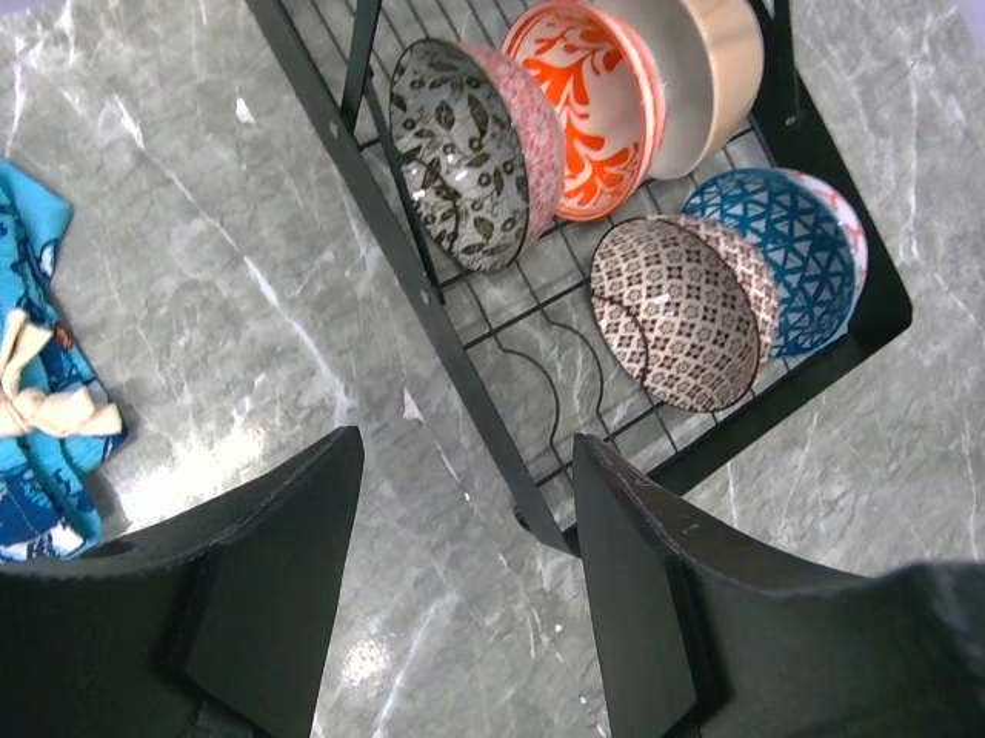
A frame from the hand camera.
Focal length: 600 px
**Question:** Would you say the blue patterned bowl at column 767, row 206 is left or right of the gripper?
**Answer:** right

**Question:** State the distance between the gripper fingertips and the brown dotted bowl at column 685, row 303. I need it in centimetres. Digits only.
**Answer:** 26.8

